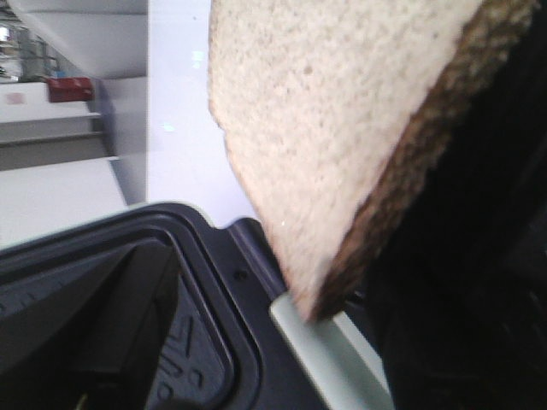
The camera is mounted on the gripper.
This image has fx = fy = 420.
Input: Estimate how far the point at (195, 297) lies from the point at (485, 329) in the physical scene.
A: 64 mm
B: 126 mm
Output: B
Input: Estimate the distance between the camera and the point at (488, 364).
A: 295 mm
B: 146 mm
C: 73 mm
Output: C
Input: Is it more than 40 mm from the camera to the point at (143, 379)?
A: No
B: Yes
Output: B
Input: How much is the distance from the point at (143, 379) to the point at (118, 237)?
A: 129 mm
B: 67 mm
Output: A
